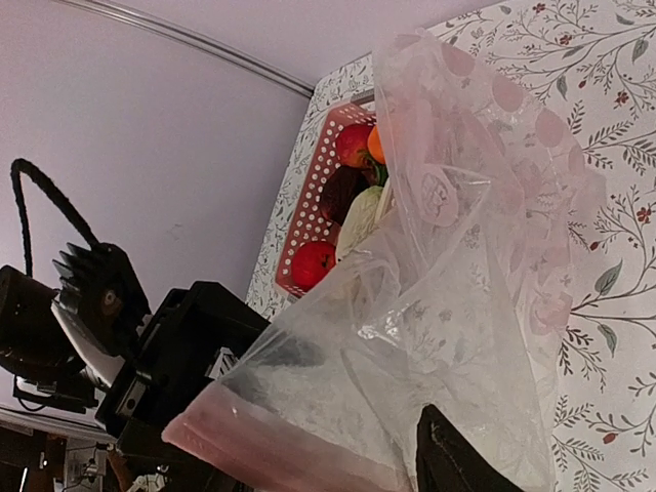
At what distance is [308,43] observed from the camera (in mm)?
668

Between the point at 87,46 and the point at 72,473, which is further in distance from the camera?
the point at 72,473

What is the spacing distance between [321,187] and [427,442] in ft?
1.546

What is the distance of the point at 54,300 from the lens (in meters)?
0.107

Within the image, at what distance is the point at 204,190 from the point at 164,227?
13.0cm

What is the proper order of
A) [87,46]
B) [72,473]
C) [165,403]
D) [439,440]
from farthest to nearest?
[72,473], [87,46], [165,403], [439,440]

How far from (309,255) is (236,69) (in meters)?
0.590

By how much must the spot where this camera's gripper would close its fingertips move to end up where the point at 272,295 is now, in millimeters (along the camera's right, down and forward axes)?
(-119, 53, 613)

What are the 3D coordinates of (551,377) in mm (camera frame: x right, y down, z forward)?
(180, 108, 230)

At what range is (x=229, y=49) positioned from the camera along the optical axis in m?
0.747

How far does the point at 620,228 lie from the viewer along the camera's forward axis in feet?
0.693

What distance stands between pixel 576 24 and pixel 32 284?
0.537m

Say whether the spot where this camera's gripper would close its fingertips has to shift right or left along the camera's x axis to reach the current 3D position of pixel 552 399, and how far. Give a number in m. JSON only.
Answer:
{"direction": "right", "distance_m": 0.178}

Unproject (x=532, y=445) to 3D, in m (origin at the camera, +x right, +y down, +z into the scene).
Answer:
(0.158, 0.157, 0.210)

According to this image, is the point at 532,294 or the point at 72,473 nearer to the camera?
the point at 532,294

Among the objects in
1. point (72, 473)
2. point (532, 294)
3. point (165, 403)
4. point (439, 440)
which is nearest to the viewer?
point (439, 440)

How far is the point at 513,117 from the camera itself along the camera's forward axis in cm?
22.8

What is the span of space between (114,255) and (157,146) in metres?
0.710

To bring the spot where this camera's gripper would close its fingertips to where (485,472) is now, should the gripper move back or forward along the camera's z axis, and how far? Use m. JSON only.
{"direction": "back", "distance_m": 0.036}

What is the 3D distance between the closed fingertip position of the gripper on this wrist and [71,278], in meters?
0.112

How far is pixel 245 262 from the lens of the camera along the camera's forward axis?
0.864 metres

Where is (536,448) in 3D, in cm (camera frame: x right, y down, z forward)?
(16.3, 16.1, 21.0)

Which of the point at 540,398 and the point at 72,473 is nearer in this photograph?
the point at 540,398

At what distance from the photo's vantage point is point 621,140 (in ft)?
0.717

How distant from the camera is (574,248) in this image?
0.244 metres

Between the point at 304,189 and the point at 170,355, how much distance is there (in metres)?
0.376

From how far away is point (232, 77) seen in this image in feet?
2.575
